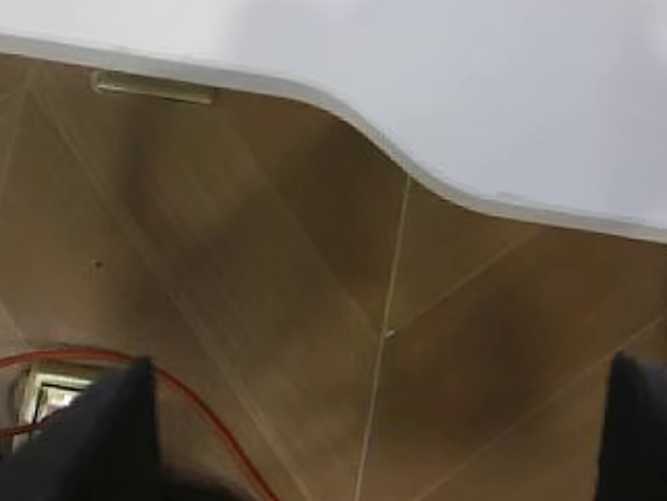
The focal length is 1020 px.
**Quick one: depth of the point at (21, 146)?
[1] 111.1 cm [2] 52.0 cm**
1

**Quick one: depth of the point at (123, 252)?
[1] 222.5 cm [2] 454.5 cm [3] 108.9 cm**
3

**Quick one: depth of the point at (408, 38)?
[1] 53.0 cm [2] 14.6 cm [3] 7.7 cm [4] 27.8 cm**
4

